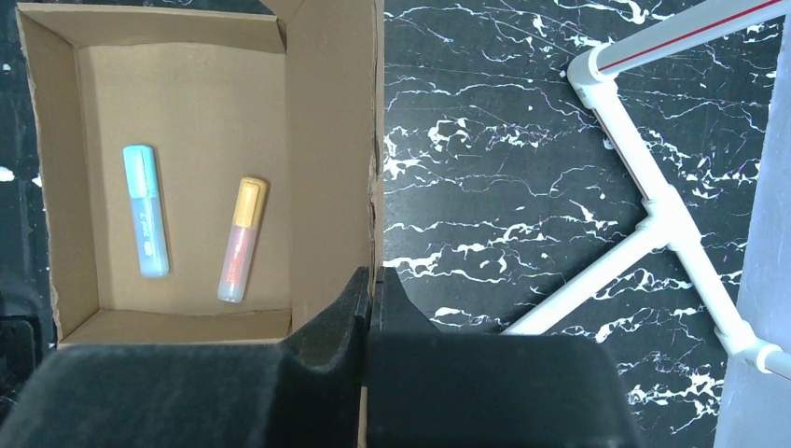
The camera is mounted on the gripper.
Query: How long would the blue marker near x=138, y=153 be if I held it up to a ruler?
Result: I'd say 0.117 metres.
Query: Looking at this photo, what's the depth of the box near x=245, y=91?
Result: Maybe 0.363 metres.
